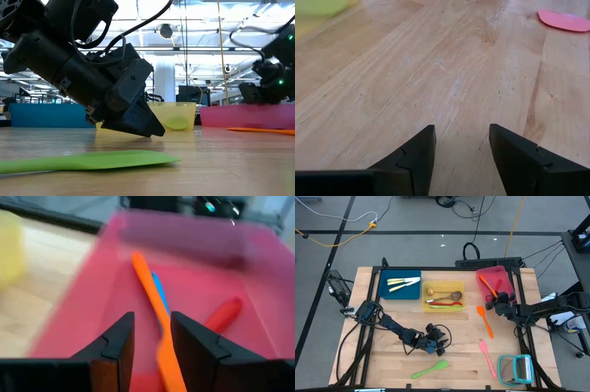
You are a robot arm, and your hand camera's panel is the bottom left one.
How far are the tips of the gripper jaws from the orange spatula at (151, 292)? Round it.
Something like 0.09 m.

